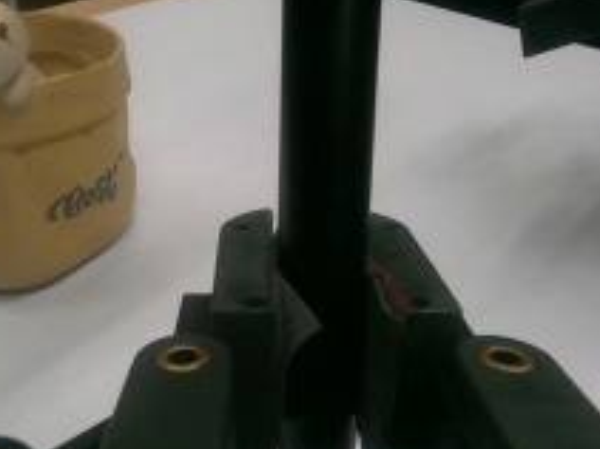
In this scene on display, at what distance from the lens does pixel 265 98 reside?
1.232 ft

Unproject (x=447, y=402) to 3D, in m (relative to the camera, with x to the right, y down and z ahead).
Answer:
(0.017, 0.020, 0.072)

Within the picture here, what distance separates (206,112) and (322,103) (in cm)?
27.7

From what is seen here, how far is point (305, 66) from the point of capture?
0.084 metres

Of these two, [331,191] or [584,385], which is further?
[584,385]

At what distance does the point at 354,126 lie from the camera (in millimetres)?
86

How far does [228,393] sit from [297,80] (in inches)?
1.71

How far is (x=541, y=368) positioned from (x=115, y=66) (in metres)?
0.180

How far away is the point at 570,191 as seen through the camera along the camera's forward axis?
0.319 m

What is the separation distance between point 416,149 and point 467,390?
282 mm

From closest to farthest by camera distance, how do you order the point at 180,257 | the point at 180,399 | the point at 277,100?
the point at 180,399
the point at 180,257
the point at 277,100

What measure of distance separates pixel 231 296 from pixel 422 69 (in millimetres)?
385

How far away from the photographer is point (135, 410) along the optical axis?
6.1 centimetres

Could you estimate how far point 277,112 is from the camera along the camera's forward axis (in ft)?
1.182

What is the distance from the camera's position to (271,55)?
43.1cm

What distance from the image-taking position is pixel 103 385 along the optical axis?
18.9 cm

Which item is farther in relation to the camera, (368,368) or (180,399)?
(368,368)

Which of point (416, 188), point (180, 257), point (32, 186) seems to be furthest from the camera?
point (416, 188)

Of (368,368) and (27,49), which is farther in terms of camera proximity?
(27,49)

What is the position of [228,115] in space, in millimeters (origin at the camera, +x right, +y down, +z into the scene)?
(-41, -62, 352)

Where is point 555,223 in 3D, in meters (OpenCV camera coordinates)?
(0.117, -0.001, 0.295)

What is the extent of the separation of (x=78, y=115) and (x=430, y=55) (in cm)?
32.3

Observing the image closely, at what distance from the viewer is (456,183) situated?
12.38 inches
